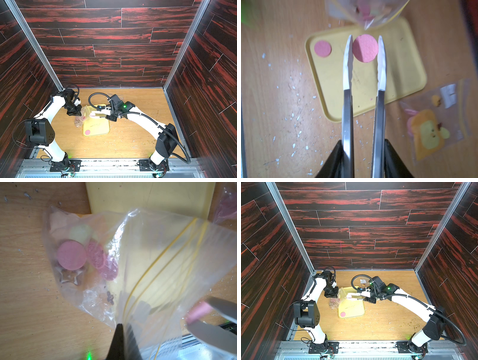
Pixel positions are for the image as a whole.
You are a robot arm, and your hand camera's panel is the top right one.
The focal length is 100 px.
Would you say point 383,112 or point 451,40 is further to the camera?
point 451,40

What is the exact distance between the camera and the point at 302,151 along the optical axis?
0.783 feet

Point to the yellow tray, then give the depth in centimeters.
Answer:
[401, 69], 30.1 centimeters

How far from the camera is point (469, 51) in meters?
0.355

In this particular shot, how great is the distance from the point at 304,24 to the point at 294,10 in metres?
0.044

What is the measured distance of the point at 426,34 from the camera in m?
0.330

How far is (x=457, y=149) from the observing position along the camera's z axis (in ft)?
0.995

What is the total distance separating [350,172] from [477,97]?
494 mm

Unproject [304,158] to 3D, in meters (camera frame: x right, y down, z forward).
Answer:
(-0.131, 0.153, 0.238)

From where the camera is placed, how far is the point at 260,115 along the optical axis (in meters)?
0.233

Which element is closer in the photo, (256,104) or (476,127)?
(256,104)

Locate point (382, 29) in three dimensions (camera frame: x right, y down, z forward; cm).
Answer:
(7.1, -17.1, 30.4)

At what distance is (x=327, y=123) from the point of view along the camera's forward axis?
253 millimetres

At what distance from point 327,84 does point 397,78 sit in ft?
0.660

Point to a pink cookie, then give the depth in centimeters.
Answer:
(365, 48), 12.7 centimeters

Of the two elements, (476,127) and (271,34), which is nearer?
(271,34)

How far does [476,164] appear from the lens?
309 millimetres

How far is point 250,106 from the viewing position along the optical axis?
232mm

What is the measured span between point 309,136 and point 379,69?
23.6cm
